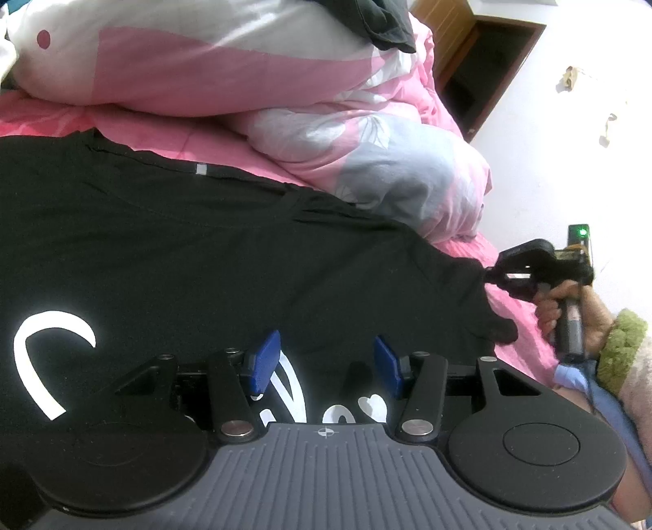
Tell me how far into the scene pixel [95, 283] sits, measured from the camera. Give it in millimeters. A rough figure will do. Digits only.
111
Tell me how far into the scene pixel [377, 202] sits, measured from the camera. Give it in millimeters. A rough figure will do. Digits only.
336
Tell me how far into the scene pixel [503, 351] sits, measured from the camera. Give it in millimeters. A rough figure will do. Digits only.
274
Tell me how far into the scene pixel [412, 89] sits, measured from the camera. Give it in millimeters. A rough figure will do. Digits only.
478
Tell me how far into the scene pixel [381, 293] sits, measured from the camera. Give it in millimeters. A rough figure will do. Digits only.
223
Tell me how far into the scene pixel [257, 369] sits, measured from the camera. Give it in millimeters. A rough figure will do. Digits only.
96
